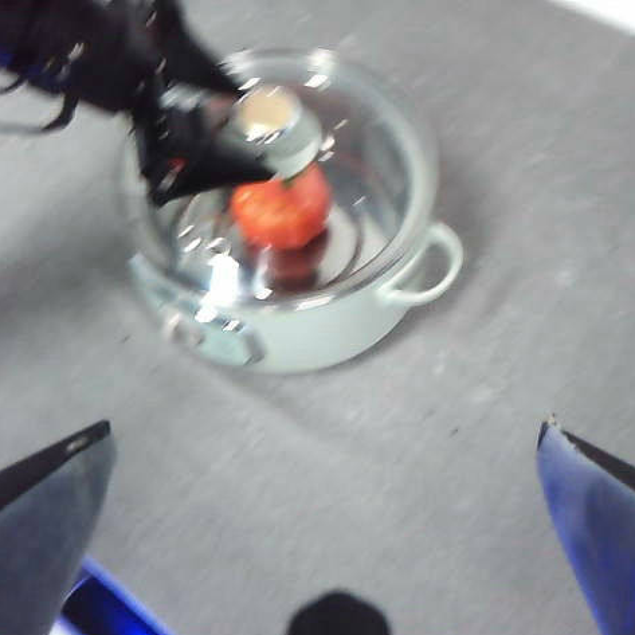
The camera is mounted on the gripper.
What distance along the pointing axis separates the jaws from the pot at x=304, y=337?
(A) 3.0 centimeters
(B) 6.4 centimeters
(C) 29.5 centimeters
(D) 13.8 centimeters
(C) 29.5 centimeters
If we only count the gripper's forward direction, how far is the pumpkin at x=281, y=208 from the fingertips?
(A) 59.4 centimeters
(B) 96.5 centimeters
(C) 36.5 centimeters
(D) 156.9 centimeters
(C) 36.5 centimeters
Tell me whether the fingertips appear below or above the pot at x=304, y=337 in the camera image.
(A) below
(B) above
(A) below
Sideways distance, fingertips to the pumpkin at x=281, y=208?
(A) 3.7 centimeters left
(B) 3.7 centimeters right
(A) 3.7 centimeters left
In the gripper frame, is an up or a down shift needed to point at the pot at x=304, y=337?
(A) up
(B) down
(B) down
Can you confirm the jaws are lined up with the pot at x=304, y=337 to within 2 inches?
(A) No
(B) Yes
(A) No
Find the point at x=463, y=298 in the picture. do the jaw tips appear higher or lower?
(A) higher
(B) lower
(B) lower
